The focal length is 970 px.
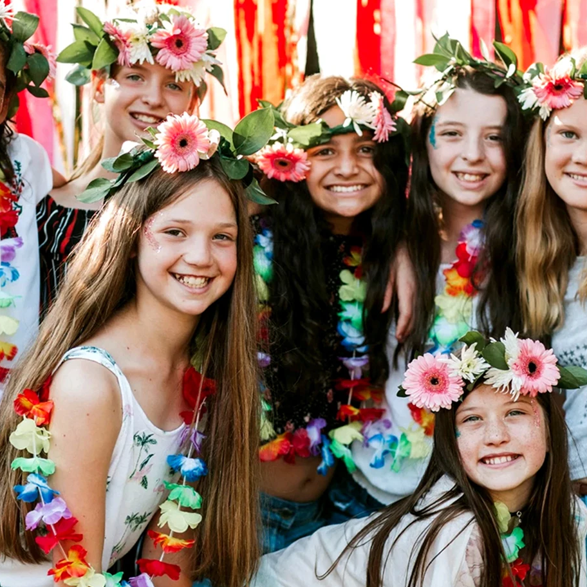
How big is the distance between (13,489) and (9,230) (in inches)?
41.9

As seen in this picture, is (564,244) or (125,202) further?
(564,244)

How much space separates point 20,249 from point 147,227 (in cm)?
75

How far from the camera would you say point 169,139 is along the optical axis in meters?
2.61

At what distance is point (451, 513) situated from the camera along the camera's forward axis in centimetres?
266

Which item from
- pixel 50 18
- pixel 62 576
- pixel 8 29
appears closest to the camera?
pixel 62 576

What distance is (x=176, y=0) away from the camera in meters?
4.22

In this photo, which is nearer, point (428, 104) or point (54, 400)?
point (54, 400)

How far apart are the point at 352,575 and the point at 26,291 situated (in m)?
1.40

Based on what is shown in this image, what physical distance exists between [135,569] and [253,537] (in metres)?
0.62

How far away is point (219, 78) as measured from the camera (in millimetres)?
3617

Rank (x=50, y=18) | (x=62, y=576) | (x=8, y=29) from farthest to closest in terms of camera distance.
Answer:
1. (x=50, y=18)
2. (x=8, y=29)
3. (x=62, y=576)

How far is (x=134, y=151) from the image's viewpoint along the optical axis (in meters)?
2.69

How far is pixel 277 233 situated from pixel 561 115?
104 centimetres

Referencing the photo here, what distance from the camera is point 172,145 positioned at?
2610mm

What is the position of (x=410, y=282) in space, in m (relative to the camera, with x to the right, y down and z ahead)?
(0.41, -0.04, 3.41)

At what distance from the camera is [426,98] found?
350 cm

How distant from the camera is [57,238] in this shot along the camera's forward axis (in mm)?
3287

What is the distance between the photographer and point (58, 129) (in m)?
4.26

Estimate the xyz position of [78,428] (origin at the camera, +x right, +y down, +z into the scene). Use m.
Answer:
(-0.53, 0.34, 2.39)

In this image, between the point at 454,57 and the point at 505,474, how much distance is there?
5.03 ft

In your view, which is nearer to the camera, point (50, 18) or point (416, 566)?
point (416, 566)

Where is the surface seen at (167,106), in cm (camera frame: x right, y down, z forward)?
(-46, -67, 351)
